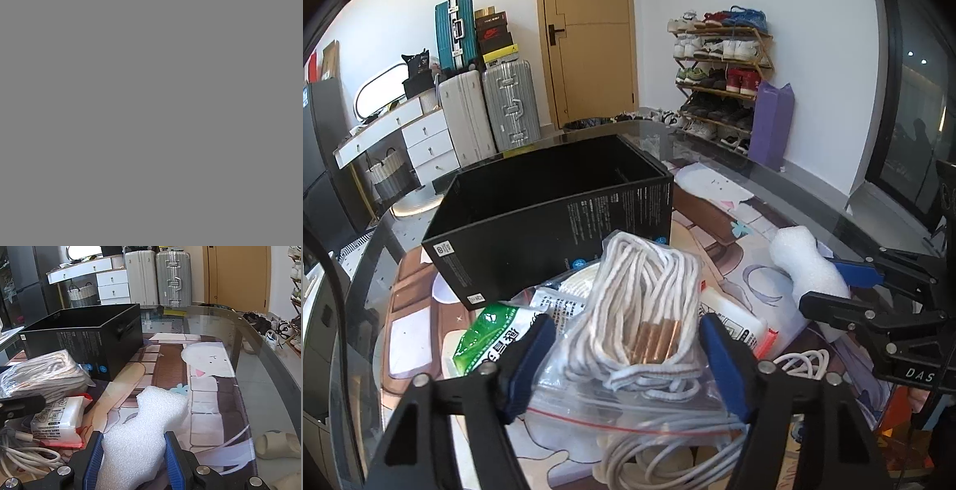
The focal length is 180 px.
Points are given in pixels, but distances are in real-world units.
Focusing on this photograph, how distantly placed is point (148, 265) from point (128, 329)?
1.719 meters

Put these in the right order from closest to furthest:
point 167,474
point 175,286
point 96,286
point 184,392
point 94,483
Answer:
1. point 94,483
2. point 167,474
3. point 184,392
4. point 175,286
5. point 96,286

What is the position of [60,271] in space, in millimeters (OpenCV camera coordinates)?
(-1014, -1202, 1744)

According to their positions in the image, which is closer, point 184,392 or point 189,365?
point 184,392

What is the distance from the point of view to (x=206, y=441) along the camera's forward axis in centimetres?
14.7

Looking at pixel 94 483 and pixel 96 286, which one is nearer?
pixel 94 483

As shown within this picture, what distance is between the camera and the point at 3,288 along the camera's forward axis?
1903 millimetres

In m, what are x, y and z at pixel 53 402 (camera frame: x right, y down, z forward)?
(-0.100, 0.033, 0.164)

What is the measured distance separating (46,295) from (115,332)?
2.313 m

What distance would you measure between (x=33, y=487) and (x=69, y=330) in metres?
0.183

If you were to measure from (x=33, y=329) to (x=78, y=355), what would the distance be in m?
0.143

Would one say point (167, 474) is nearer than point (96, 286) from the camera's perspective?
Yes

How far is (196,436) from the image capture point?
15.2cm

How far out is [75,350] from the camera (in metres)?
0.212

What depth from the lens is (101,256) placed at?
1754mm

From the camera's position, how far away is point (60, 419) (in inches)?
5.56

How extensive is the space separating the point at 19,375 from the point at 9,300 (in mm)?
2946

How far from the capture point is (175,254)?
1539mm

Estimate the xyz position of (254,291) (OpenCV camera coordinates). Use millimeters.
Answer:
(1408, -1077, 2011)

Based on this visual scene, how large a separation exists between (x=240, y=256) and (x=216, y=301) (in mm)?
766

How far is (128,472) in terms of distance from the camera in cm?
9.3

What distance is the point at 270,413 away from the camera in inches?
6.76

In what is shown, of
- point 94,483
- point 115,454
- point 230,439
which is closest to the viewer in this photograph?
point 94,483
